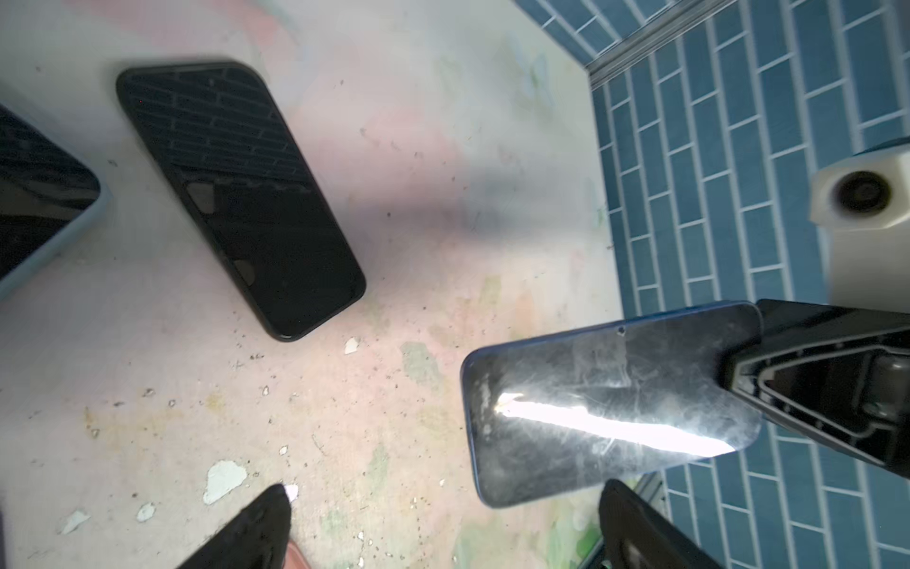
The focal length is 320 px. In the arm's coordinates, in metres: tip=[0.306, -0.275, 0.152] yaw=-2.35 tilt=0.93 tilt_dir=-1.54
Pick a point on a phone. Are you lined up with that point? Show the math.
Phone: at (204, 113)
Where the gripper would land if lowered vertically: (282, 429)
Offset right in the picture ~ -0.056 m
Offset up in the picture ~ 0.165 m
Picture right, in the arm's axes = (cos(yaw), sin(yaw)) = (cos(-2.35), sin(-2.35)) = (-0.703, -0.711)
Picture up, in the arm's axes = (-sin(yaw), cos(yaw)) = (0.711, -0.703)
Move = offset right * picture right + offset up * picture up = -0.056 * (-0.703, -0.711) + 0.165 * (0.711, -0.703) = (0.157, -0.076) m
Target = tip + move = (0.306, -0.275) + (0.157, -0.076) = (0.463, -0.351) m
Length of the move = sqrt(0.157**2 + (-0.076)**2) = 0.174 m
Lined up (within 0.02 m)? 0.174 >= 0.02, so no
